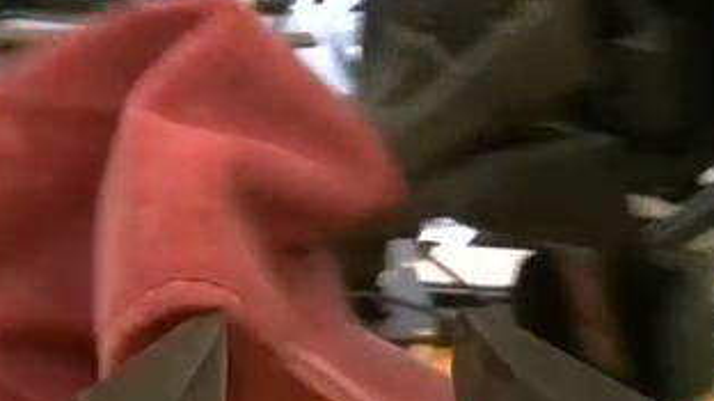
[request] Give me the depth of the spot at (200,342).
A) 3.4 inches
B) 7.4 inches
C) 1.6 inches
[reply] A) 3.4 inches
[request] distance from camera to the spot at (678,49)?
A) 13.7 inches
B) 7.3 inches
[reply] B) 7.3 inches
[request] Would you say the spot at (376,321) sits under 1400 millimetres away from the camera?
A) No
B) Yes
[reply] B) Yes
